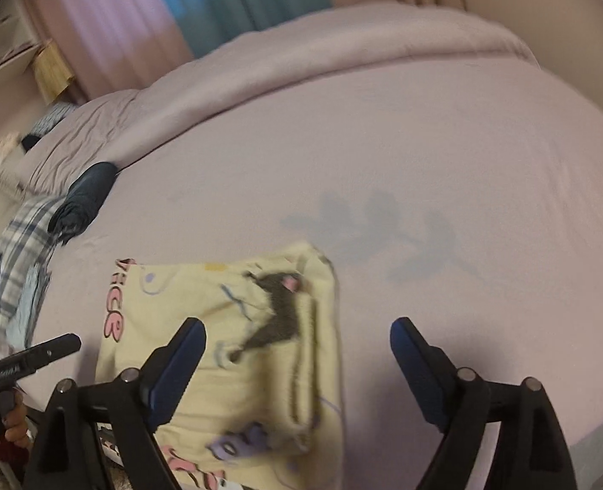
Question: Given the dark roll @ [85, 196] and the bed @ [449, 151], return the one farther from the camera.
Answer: Looks like the dark roll.

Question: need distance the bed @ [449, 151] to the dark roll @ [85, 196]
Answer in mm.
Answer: Roughly 724 mm in a straight line.

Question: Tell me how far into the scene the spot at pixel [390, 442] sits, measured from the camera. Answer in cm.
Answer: That's 11.0 cm.

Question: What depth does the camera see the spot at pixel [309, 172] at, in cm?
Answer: Roughly 27.0 cm.

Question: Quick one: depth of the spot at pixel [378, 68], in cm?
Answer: Its depth is about 41.4 cm.

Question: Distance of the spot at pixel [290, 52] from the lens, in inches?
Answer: The depth is 17.9 in.

